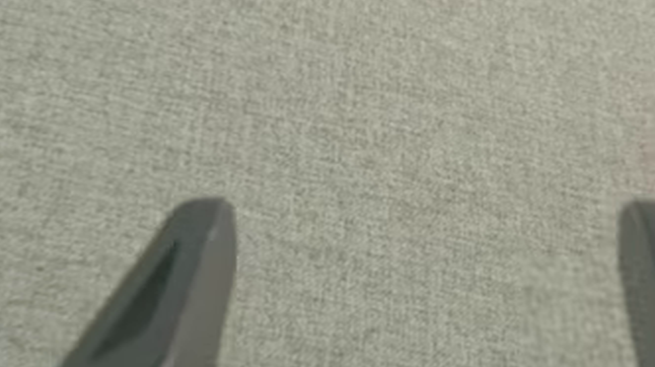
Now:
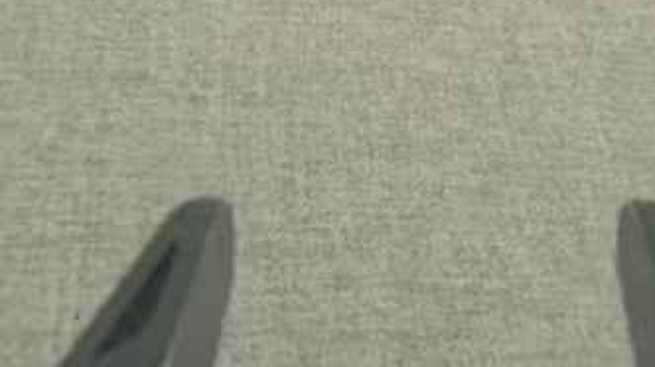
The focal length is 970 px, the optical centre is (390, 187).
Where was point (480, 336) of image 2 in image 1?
[450, 218]
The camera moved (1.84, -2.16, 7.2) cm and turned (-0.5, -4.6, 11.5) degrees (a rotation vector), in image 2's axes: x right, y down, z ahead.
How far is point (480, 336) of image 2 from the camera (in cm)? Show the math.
In image 1: (450, 218)
Lens distortion: small
Without the rotation = (450, 218) rotated by (0.5, 4.6, -11.5) degrees = (532, 189)
Disparity in y = 189 - 336 = -147 px
Pixels from centre = 189 - 187 = 2 px
Depth = (focal length * move down - pixels from centre * move ahead) / disparity = (970 * (-2.16) - 2 * 7.2) / (-147) = (-2095.2 - 14.4) / (-147) = -2109.6 / (-147) = 14.4 cm
